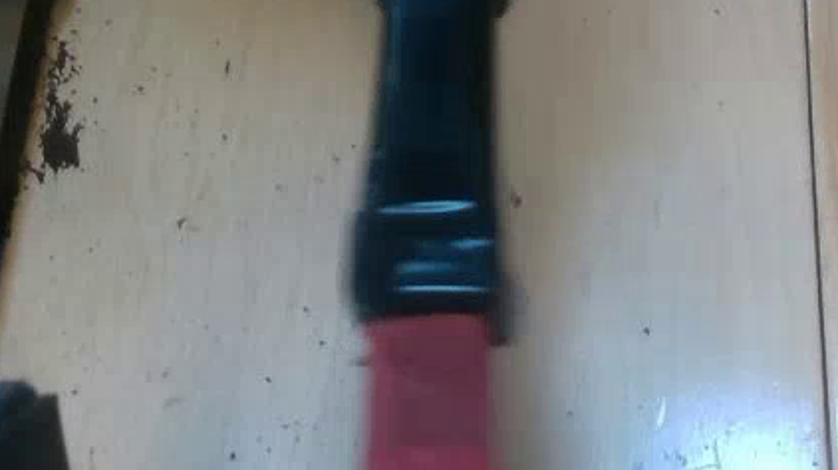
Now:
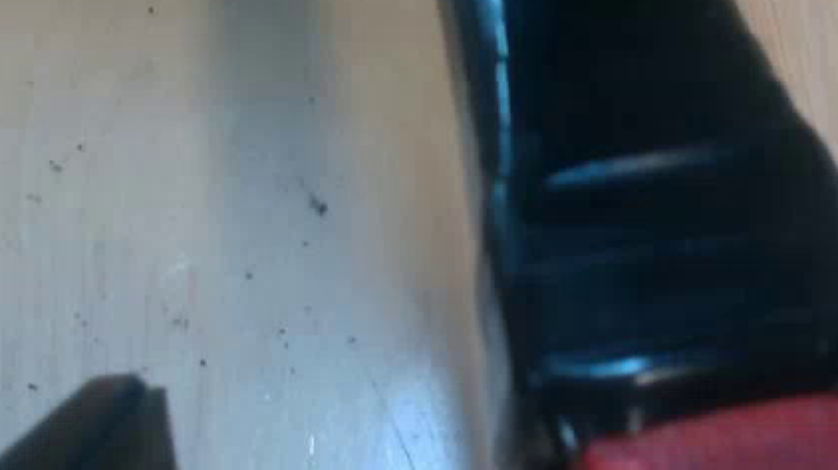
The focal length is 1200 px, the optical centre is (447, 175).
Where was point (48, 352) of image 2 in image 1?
[318, 286]
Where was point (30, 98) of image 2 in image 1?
[323, 108]
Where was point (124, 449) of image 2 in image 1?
on the gripper
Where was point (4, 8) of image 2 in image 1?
[312, 44]
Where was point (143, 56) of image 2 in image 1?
hidden
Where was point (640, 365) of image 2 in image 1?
moved
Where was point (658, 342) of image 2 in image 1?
moved
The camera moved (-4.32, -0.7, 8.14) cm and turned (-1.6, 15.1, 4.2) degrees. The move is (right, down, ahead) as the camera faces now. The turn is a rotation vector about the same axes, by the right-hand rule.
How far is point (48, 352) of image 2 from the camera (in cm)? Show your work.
Match in image 1: (318, 286)
Lens distortion: small
Without the rotation = (318, 286) rotated by (1.6, -15.1, -4.2) degrees = (-10, 280)
Disparity in y = 280 - 352 = -72 px
Pixels from centre = 280 - 175 = 105 px
Depth = (focal length · move down - pixels from centre · move ahead) / disparity = (1200 · (-0.7) - 105 · 8.14) / (-72) = (-840 - 854.7) / (-72) = -1694.7 / (-72) = 23.5 cm
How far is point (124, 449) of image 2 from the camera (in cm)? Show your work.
Match in image 1: it moves with the camera, so can't triangulate
Depth by eye ≈ 10.4 cm
